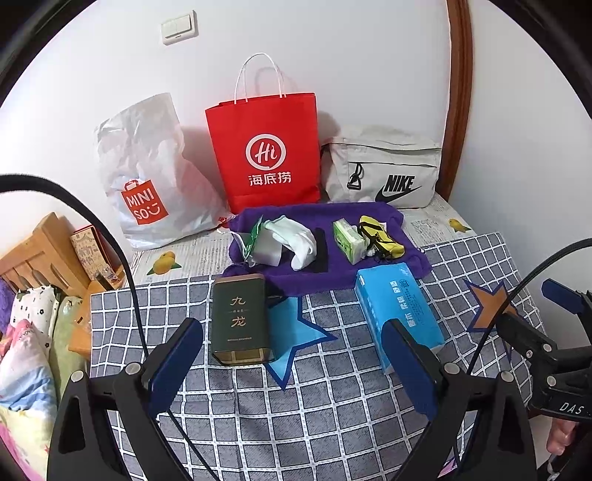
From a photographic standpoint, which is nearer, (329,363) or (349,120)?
(329,363)

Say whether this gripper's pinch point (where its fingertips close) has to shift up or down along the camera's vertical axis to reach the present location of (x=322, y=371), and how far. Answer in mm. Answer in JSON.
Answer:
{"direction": "down", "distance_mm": 122}

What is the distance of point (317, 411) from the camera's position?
24.4 cm

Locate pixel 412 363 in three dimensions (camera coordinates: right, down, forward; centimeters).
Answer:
(4.9, 4.3, 7.6)

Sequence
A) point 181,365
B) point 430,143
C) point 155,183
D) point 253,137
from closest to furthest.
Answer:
point 181,365
point 155,183
point 253,137
point 430,143

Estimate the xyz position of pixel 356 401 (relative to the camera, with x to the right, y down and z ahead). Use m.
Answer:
(0.085, 0.190, 0.248)

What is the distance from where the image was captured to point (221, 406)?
9.66 inches

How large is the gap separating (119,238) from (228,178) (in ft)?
1.708

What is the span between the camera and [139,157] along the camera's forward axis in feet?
1.054

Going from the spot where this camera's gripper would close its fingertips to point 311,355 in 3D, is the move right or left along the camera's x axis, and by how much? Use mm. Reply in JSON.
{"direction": "right", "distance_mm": 28}

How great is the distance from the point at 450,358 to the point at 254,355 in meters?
0.295

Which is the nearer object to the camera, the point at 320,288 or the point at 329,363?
the point at 329,363

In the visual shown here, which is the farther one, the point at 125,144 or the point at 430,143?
the point at 430,143

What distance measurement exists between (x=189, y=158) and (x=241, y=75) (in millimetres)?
262

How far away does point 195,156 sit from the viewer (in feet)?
1.742

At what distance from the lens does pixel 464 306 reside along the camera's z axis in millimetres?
324

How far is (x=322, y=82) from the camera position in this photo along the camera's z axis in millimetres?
450

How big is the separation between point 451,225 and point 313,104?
1.487ft

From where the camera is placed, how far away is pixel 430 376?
6.2cm

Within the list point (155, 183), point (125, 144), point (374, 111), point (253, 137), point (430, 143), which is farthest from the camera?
point (374, 111)

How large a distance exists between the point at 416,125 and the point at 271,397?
0.794 meters

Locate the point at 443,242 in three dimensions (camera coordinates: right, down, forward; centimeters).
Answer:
(33.8, -3.4, 42.8)

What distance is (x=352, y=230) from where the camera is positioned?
15.71 inches

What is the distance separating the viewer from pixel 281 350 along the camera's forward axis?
0.313 meters

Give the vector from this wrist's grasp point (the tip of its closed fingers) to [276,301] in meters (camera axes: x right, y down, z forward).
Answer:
(-0.026, 0.039, 0.244)

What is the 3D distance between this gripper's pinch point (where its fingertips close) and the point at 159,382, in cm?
8.3

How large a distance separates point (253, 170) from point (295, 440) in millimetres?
502
